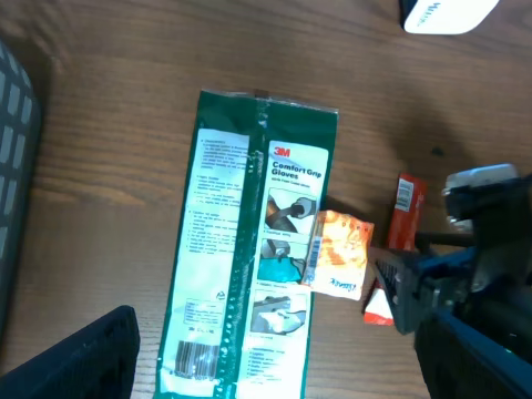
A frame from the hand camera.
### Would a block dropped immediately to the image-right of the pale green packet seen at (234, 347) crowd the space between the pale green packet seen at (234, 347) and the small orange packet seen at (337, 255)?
yes

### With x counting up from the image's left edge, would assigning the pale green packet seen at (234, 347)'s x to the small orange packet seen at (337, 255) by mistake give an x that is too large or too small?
too small

